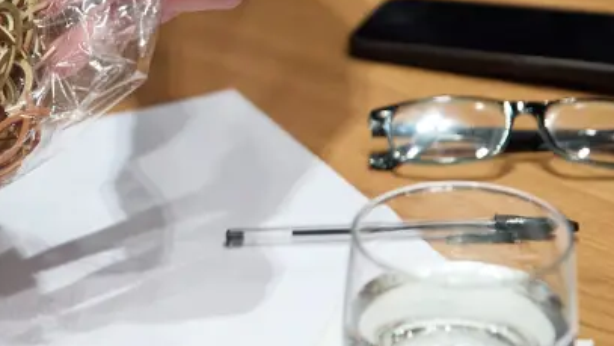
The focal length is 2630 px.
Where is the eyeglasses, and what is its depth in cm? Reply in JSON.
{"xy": [498, 132], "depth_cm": 122.1}
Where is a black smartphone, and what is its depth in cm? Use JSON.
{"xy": [518, 43], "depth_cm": 129.2}
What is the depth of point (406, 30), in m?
1.31
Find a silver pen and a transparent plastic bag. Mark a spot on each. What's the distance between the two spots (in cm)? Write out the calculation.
Silver pen: pixel (474, 225), depth ≈ 102.7 cm
Transparent plastic bag: pixel (18, 79), depth ≈ 109.8 cm
Gap in the image plane ≈ 18.7 cm
Depth gap = 109.8 − 102.7 = 7.1 cm
Total distance = √(gap in the image plane² + depth gap²) = √(18.7² + 7.1²) = 20.0 cm
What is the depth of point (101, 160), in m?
1.23
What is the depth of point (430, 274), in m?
0.97
